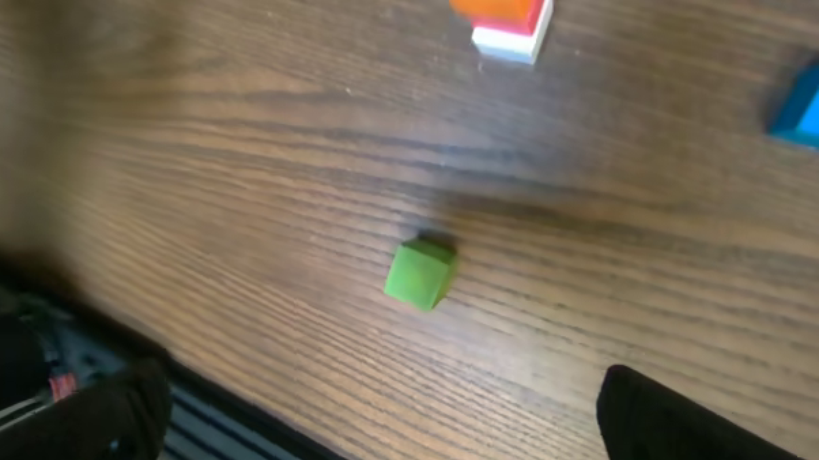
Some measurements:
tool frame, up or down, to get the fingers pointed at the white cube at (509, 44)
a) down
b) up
b
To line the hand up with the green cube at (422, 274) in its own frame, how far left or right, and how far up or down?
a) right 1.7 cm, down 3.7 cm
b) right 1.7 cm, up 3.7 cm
a
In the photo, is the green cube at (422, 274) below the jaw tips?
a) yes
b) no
b
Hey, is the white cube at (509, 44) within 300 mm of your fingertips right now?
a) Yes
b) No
a
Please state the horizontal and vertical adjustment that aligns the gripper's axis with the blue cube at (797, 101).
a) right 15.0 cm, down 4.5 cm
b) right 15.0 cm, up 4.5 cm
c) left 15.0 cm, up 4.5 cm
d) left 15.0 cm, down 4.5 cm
b
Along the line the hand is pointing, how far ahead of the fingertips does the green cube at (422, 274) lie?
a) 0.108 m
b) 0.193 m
a
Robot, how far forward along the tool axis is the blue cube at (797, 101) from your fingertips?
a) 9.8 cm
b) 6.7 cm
a
